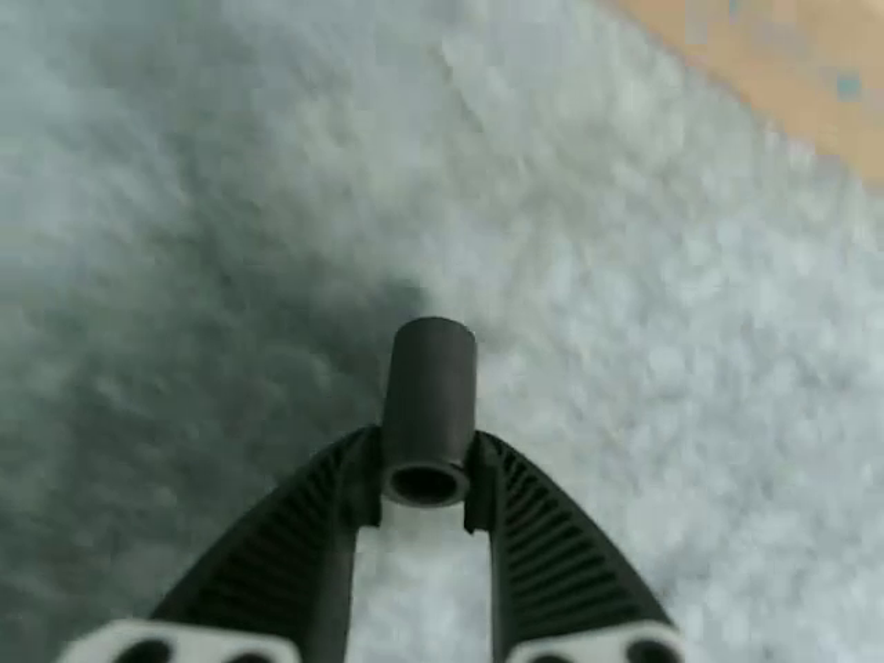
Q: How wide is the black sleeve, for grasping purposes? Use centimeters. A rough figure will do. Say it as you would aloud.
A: two centimetres
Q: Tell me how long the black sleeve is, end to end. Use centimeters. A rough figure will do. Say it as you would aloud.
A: four centimetres
